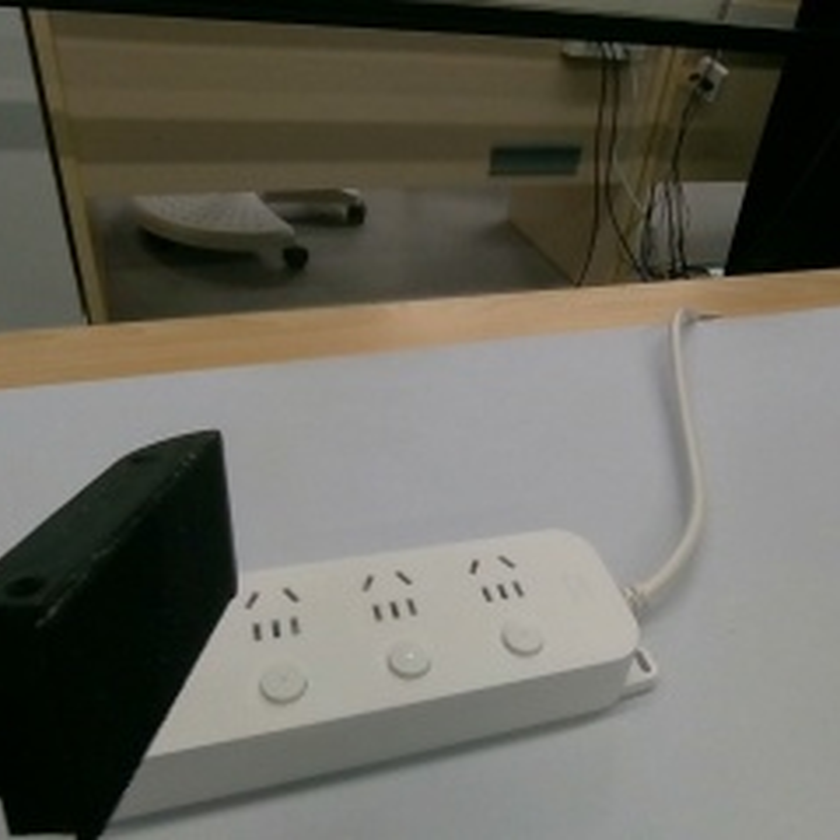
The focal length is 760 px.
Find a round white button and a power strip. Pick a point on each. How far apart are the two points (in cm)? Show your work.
Round white button: at (285, 680), depth ≈ 24.5 cm
Power strip: at (393, 656), depth ≈ 25.7 cm
Difference in the image plane ≈ 3.4 cm
Depth difference = 25.7 − 24.5 = 1.2 cm
Total distance = √(difference in the image plane² + depth difference²) = √(3.4² + 1.2²) = 3.6 cm
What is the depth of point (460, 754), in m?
0.27
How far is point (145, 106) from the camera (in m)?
1.21
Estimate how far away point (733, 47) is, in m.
1.39
